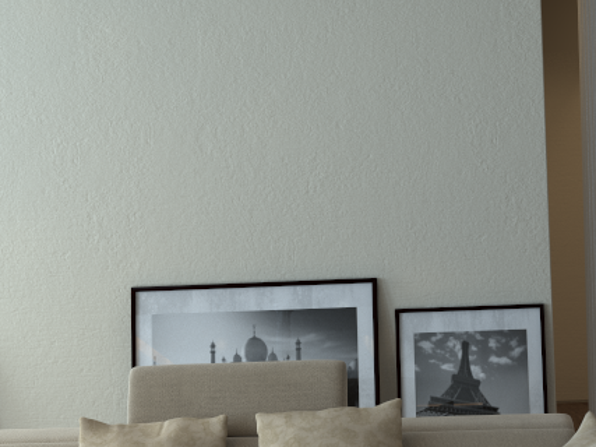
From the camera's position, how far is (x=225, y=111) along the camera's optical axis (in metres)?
5.94

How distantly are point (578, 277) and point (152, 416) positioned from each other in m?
4.76

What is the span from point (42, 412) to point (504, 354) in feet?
7.43

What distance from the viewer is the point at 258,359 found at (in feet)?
19.2

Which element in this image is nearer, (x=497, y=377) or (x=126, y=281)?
(x=497, y=377)

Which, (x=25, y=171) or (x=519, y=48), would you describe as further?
(x=25, y=171)

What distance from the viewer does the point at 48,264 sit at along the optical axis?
6115 mm

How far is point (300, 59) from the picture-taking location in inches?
231

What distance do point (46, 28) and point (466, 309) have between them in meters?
2.40

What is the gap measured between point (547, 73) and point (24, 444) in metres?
5.15

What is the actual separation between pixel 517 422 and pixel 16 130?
300 cm

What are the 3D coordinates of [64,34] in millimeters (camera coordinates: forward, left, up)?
(6065, 1094, 892)

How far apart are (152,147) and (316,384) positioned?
6.60ft

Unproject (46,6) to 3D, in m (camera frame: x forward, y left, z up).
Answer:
(6.08, 1.18, 1.02)

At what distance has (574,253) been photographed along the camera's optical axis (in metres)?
8.52

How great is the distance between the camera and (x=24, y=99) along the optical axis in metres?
6.11

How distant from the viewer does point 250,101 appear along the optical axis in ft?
19.4

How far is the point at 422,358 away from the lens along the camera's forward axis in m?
5.75

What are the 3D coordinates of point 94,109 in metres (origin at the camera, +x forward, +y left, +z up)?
(6.05, 0.96, 0.54)

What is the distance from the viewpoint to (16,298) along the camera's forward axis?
6151 mm

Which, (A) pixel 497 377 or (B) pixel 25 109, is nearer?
(A) pixel 497 377
